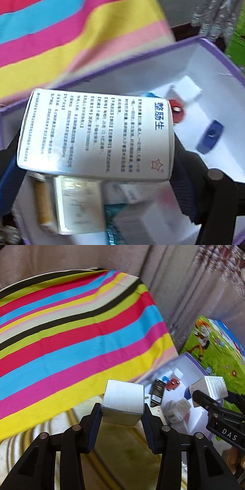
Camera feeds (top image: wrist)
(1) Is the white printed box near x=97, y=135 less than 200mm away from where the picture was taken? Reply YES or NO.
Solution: YES
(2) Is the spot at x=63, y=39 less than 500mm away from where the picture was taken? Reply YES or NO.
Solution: YES
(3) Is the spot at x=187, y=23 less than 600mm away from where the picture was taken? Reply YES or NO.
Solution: NO
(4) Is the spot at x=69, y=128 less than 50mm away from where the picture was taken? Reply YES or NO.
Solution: NO
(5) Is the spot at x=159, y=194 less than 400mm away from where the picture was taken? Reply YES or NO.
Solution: YES
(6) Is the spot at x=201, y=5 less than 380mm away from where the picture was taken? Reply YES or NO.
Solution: NO
